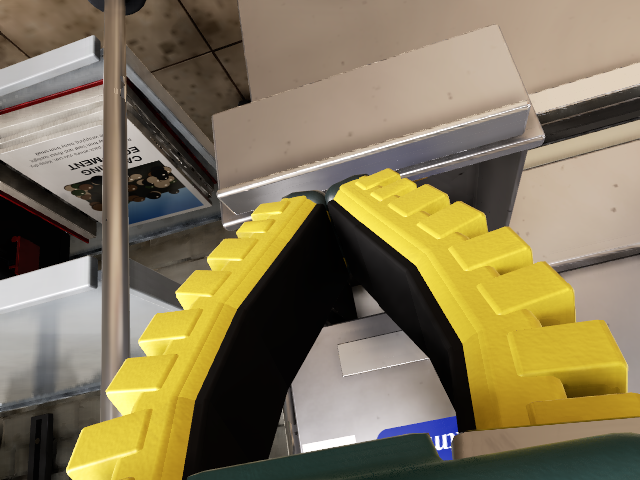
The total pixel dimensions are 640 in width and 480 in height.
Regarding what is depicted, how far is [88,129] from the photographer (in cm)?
65.8

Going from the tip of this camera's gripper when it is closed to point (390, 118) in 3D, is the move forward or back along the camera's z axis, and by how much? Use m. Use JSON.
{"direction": "forward", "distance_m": 0.064}

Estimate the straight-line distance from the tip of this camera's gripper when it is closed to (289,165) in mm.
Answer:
77

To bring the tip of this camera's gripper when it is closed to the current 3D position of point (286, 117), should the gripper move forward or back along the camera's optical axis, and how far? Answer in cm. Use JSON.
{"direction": "forward", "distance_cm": 7.8}

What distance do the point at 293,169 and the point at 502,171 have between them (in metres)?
0.123

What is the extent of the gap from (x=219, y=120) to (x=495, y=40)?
12.5 centimetres

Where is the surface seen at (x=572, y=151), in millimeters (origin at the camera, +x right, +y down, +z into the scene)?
(198, -69, 384)

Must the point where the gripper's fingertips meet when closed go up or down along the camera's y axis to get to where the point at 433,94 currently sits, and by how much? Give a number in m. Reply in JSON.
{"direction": "up", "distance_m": 0.058}

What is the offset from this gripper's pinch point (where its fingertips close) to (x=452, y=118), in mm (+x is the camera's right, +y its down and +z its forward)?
(48, -46, 57)

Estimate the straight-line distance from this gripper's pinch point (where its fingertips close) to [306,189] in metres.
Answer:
0.060

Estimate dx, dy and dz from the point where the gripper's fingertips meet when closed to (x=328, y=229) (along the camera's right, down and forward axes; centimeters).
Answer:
(-0.3, 0.0, -0.9)

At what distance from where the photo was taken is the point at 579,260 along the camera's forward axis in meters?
0.341

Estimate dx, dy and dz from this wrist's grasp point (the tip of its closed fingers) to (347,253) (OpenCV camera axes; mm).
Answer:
(2, 6, -7)

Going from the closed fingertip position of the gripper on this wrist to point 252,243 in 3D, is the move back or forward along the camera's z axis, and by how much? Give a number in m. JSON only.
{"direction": "back", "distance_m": 0.023}

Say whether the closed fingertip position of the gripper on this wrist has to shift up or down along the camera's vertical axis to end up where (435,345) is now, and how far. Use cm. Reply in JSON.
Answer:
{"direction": "down", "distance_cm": 2.2}

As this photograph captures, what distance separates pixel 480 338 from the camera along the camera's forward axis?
7.3cm

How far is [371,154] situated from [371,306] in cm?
32.6

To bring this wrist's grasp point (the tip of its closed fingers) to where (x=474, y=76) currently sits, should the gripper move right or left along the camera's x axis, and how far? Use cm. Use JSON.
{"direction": "right", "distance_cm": 5.8}

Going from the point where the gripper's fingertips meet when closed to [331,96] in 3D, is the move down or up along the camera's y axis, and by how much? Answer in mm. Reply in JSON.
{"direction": "up", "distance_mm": 61}

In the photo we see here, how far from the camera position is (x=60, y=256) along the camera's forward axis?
0.953 m
